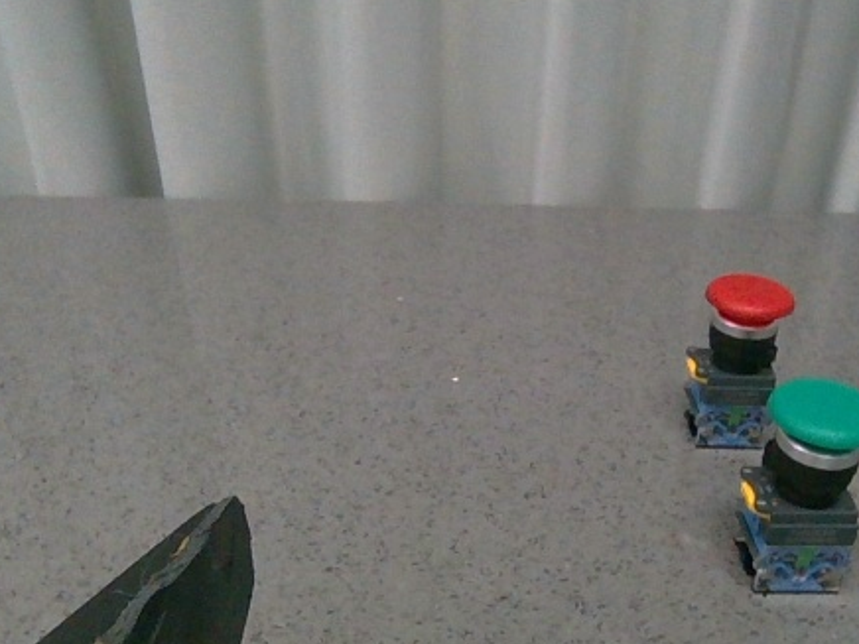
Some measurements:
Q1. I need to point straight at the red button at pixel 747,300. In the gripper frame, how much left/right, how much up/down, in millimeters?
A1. To center the red button at pixel 747,300 on the tool axis, the gripper moves 105 mm to the right and 82 mm down.

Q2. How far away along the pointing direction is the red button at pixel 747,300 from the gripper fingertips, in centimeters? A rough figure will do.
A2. Looks like 22 cm.

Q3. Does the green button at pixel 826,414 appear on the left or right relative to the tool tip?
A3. My answer: right.

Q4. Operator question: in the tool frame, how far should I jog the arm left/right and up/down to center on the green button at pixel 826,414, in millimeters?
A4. Move 106 mm to the right and 81 mm down.

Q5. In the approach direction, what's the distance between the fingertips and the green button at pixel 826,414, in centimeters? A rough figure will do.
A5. 14 cm or so.

